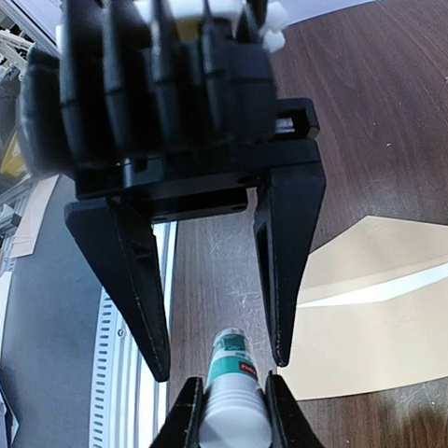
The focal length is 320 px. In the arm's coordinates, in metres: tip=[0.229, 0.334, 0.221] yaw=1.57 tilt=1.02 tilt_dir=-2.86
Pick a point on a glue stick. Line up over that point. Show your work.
Glue stick: at (236, 420)
Going straight down, the gripper lands at: (232, 391)
Offset right in the image ≈ 0.011 m
Offset up in the image ≈ -0.008 m
Image right, in the arm's axes = (cos(yaw), sin(yaw)) = (cos(1.57), sin(1.57)) = (0.001, 1.000)
Image up, in the arm's axes = (-sin(yaw), cos(yaw)) = (-1.000, 0.001)
Move = offset right * image right + offset up * image up = 0.011 * (0.001, 1.000) + (-0.008) * (-1.000, 0.001) = (0.008, 0.011) m
Goal = tip + move = (0.229, 0.334) + (0.008, 0.011) = (0.237, 0.345) m
Length of the move = sqrt(0.008^2 + 0.011^2) = 0.014 m
Lined up before moving (within 0.02 m)? 0.014 < 0.02, so yes
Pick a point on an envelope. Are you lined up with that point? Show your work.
Envelope: at (398, 310)
Going straight down, the gripper lands at: (232, 391)
Offset right in the image ≈ 0.074 m
Offset up in the image ≈ 0.061 m
Image right, in the arm's axes = (cos(yaw), sin(yaw)) = (cos(1.57), sin(1.57)) = (0.001, 1.000)
Image up, in the arm's axes = (-sin(yaw), cos(yaw)) = (-1.000, 0.001)
Move = offset right * image right + offset up * image up = 0.074 * (0.001, 1.000) + 0.061 * (-1.000, 0.001) = (-0.061, 0.074) m
Goal = tip + move = (0.229, 0.334) + (-0.061, 0.074) = (0.168, 0.408) m
Length of the move = sqrt((-0.061)^2 + 0.074^2) = 0.096 m
Lined up (within 0.02 m)? 0.096 >= 0.02, so no
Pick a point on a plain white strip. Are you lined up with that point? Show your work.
Plain white strip: at (389, 289)
Going straight down, the gripper lands at: (232, 391)
Offset right in the image ≈ 0.070 m
Offset up in the image ≈ 0.082 m
Image right, in the arm's axes = (cos(yaw), sin(yaw)) = (cos(1.57), sin(1.57)) = (0.001, 1.000)
Image up, in the arm's axes = (-sin(yaw), cos(yaw)) = (-1.000, 0.001)
Move = offset right * image right + offset up * image up = 0.070 * (0.001, 1.000) + 0.082 * (-1.000, 0.001) = (-0.082, 0.070) m
Goal = tip + move = (0.229, 0.334) + (-0.082, 0.070) = (0.147, 0.404) m
Length of the move = sqrt((-0.082)^2 + 0.070^2) = 0.108 m
Lined up (within 0.02 m)? 0.108 >= 0.02, so no
